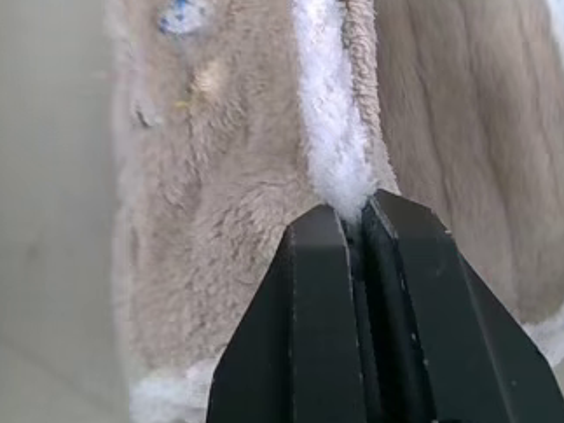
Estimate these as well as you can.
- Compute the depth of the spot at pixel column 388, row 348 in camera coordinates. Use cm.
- The spot at pixel column 388, row 348 sits 7.0 cm from the camera.
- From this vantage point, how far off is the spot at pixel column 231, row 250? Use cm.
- The spot at pixel column 231, row 250 lies at roughly 13.2 cm from the camera.
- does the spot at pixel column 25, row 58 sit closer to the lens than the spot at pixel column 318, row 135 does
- no
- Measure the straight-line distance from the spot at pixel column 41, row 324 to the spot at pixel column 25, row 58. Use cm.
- The segment joining the spot at pixel column 41, row 324 and the spot at pixel column 25, row 58 has a length of 6.7 cm.
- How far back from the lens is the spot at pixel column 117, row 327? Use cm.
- The camera depth at the spot at pixel column 117, row 327 is 14.9 cm.
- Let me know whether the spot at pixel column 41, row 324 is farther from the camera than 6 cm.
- yes
